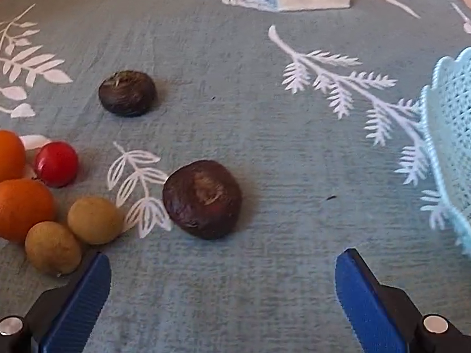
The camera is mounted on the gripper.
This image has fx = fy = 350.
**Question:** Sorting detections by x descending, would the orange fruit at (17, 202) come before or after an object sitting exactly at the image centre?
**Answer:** after

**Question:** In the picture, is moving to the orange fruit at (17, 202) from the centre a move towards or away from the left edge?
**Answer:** towards

